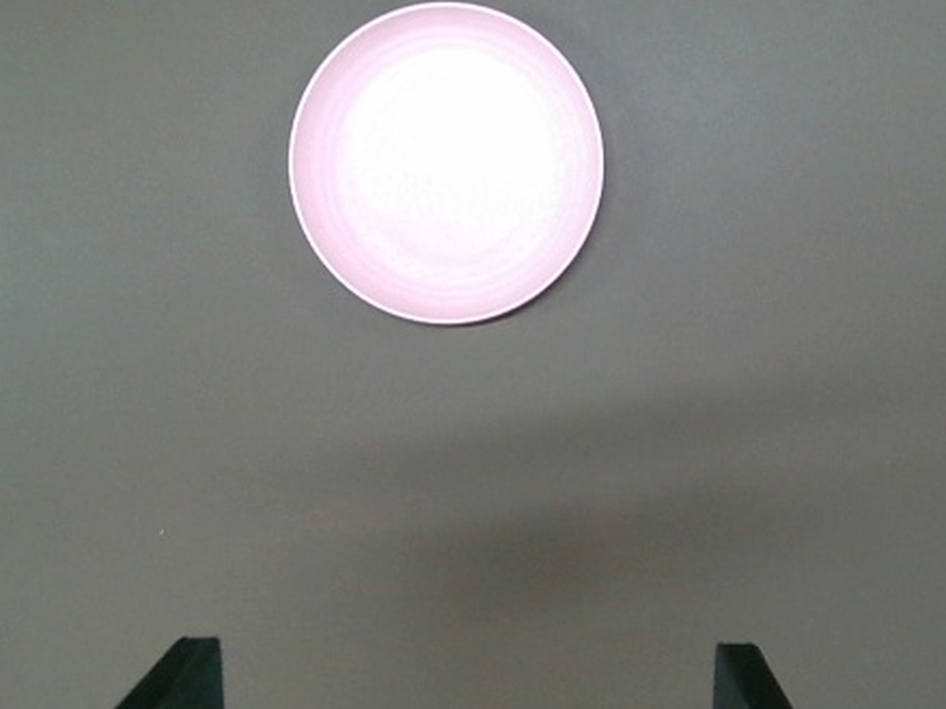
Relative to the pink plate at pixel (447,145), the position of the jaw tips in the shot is lower.
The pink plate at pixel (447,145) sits 414mm from the gripper's fingertips.
